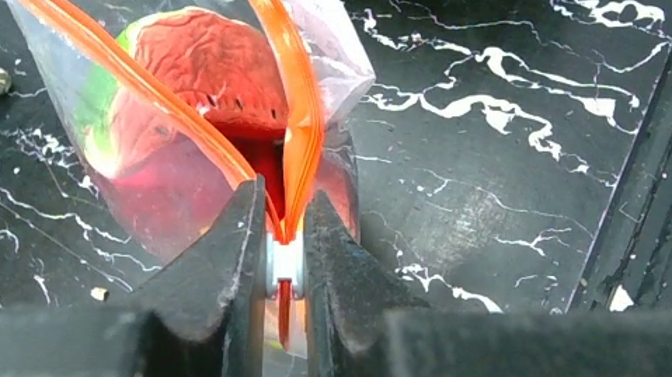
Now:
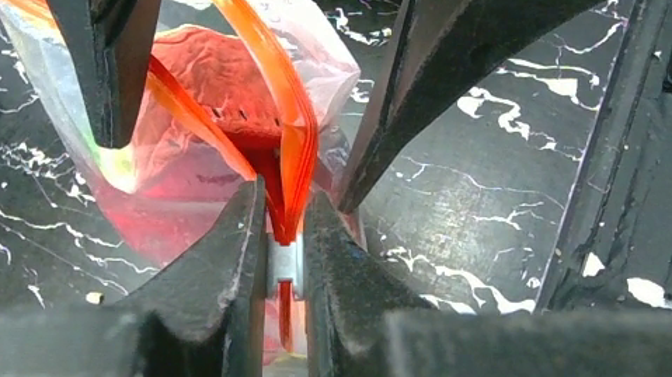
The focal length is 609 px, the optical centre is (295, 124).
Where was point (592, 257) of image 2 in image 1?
[621, 290]
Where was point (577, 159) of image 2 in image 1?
[610, 184]
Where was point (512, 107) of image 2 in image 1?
[544, 125]
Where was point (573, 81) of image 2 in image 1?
[610, 102]
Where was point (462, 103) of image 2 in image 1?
[490, 116]
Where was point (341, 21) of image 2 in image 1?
[369, 23]
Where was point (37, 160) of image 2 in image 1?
[50, 147]
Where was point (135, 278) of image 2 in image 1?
[140, 275]
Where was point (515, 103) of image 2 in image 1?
[547, 120]
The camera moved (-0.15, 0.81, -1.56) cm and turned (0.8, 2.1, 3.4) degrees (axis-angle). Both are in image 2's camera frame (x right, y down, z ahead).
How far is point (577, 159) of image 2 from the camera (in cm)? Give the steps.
Match in image 1: (610, 184)
Lens distortion: small
Corrected for the turn = (610, 184) rotated by (-0.8, -2.1, -3.4) degrees = (586, 174)
Shift in y = 174 - 159 = 15 px
Pixels from centre = 174 - 124 = 50 px
Depth = (focal length · move down - pixels from centre · move ahead) / shift = (609 · 0.81 - 50 · (-1.56)) / 15 = (493.29 - (-78)) / 15 = 571.29 / 15 = 38.1 cm
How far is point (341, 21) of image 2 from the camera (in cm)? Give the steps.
Match in image 1: (369, 23)
Lens distortion: small
Corrected for the turn = (369, 23) rotated by (-0.8, -2.1, -3.4) degrees = (340, 29)
Shift in y = 29 - 21 = 8 px, too small to triangulate
Estimated depth ≈ 48.4 cm
